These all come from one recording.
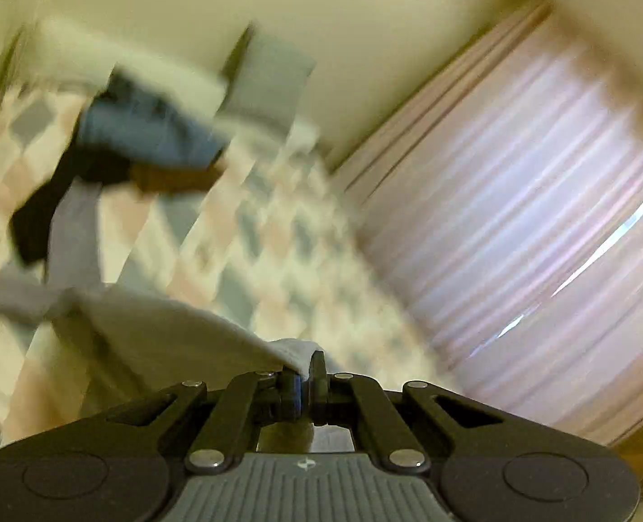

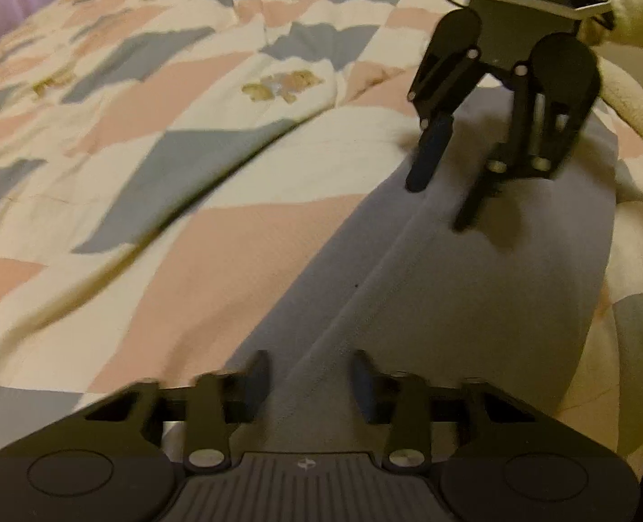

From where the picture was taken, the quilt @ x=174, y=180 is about 0.24 m away.
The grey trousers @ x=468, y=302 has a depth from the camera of 0.19 m.
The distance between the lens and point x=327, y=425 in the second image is 0.15 m.
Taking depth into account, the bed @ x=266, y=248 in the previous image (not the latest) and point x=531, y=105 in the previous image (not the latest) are 1.83 m apart.
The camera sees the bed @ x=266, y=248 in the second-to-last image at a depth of 1.02 m.
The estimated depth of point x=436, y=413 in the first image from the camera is 0.08 m.
